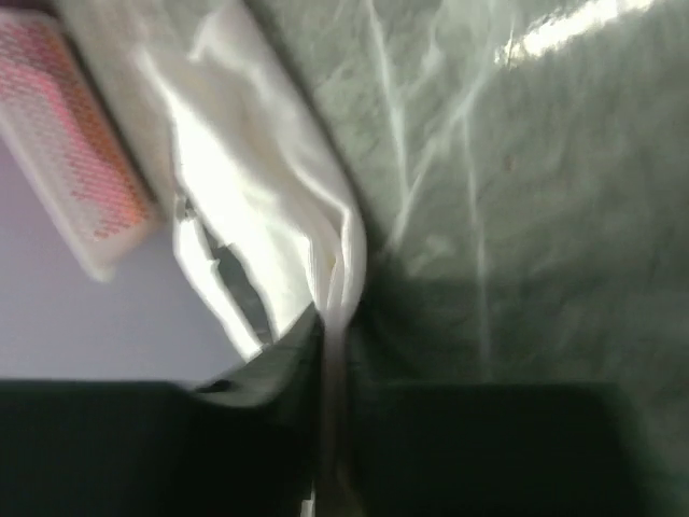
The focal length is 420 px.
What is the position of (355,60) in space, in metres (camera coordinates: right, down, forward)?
(0.001, -0.043, 0.093)

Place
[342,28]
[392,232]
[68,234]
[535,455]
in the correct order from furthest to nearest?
[68,234] → [392,232] → [342,28] → [535,455]

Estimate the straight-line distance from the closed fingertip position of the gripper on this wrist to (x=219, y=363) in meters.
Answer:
0.740

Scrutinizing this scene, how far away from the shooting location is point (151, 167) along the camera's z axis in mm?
450

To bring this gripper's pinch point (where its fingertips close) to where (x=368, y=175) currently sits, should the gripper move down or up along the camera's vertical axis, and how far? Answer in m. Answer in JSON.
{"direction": "up", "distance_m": 0.040}

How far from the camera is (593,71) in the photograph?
5.5 cm

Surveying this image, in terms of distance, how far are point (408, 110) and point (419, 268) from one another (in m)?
0.042

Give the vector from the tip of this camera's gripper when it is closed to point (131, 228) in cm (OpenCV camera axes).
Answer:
(-27.8, -5.4, 38.9)

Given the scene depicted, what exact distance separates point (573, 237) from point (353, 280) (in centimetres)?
6.3

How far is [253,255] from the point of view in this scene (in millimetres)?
163

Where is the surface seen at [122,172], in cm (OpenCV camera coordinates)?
(-29.0, -10.5, 52.9)

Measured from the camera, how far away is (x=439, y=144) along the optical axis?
0.276 ft

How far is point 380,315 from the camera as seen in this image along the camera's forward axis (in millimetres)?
144

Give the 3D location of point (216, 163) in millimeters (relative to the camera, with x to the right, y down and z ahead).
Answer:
(-45, -31, 139)

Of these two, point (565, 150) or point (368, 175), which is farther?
point (368, 175)

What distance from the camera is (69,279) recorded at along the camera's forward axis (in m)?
0.694

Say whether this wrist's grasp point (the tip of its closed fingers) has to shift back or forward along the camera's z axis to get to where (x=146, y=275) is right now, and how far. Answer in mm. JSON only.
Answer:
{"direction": "forward", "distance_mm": 597}

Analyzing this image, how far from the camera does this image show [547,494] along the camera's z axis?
0.029 metres

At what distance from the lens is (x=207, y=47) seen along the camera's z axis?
0.415ft

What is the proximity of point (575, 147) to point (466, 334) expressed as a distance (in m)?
0.058

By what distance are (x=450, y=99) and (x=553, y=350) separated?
0.053m

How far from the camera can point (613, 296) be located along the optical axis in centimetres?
6.8

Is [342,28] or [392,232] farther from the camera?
[392,232]

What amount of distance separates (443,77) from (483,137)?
0.043ft

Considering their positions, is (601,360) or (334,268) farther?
(334,268)

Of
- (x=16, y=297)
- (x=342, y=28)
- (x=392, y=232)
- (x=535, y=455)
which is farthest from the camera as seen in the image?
(x=16, y=297)

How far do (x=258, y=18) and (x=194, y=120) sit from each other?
36 millimetres
